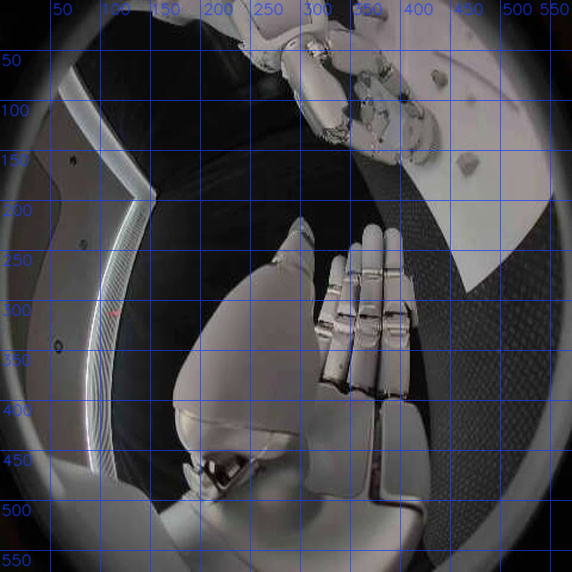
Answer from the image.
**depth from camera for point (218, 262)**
Close to 0.808 m.

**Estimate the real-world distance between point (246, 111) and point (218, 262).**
Around 1.036 m.

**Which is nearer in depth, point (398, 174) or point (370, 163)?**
Point (398, 174), I think.

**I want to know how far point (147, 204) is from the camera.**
It's roughly 1.220 m from the lens.

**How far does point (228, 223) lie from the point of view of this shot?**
0.890 m from the camera.

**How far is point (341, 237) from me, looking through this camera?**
0.706 m.

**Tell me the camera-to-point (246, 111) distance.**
Somewhere near 1.000 m.

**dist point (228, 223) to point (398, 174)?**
About 0.870 m, straight-line.

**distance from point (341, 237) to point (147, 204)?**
approx 1.827 m

